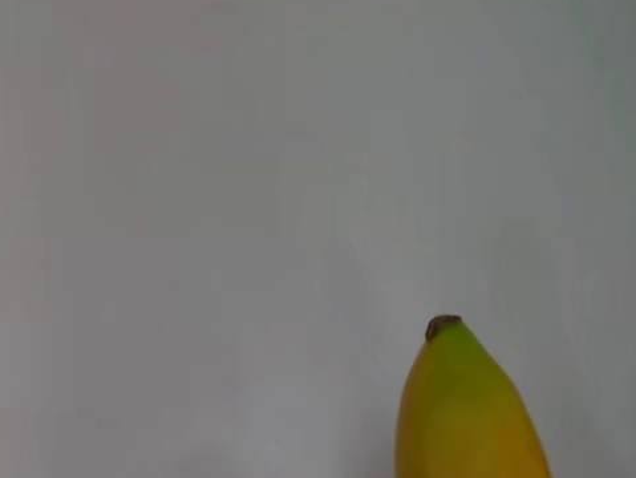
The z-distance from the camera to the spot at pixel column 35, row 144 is 334 mm.
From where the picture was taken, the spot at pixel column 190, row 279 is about 311 mm away.
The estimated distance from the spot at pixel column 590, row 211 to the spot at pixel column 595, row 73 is 69 mm.
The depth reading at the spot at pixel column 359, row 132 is 341 mm.
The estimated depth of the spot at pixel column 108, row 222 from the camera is 319 mm.
